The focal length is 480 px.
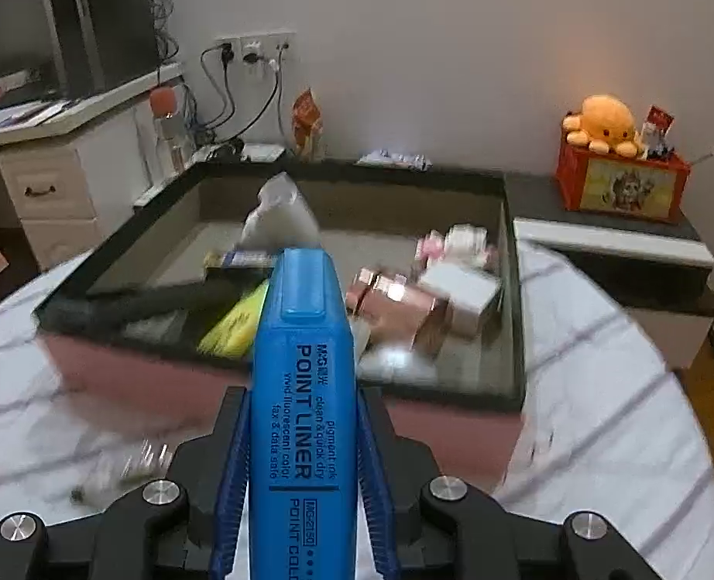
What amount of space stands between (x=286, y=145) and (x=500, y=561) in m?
1.380

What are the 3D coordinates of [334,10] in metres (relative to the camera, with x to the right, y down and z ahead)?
(-0.039, -0.724, 1.091)

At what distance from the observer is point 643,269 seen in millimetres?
967

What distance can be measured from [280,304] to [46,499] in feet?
0.635

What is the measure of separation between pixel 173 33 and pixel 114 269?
1.199m

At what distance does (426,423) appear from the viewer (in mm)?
204

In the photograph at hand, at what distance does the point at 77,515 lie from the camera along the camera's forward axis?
0.631ft

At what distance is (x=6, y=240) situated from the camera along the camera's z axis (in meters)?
1.872

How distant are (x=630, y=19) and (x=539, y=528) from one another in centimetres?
131.4

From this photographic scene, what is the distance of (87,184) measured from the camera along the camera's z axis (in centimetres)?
93.9

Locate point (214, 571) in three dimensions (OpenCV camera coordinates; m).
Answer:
(-0.021, 0.044, 0.062)

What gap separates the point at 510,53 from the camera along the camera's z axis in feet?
3.520

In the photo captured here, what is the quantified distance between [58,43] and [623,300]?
150.1cm

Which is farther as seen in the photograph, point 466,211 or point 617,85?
point 617,85

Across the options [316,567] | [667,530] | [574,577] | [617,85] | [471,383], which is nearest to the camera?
[574,577]

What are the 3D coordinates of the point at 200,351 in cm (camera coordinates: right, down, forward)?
(-7.3, 2.9, 21.4)

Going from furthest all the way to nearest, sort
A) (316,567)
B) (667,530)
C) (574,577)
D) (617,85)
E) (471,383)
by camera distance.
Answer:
(617,85) → (471,383) → (667,530) → (316,567) → (574,577)

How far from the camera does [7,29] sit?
1.067 meters

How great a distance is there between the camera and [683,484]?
0.194 metres

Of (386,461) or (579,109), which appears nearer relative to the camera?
(386,461)

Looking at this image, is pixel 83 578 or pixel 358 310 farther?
pixel 358 310

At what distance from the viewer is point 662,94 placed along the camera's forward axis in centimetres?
102.1

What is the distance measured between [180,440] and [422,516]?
0.654 ft
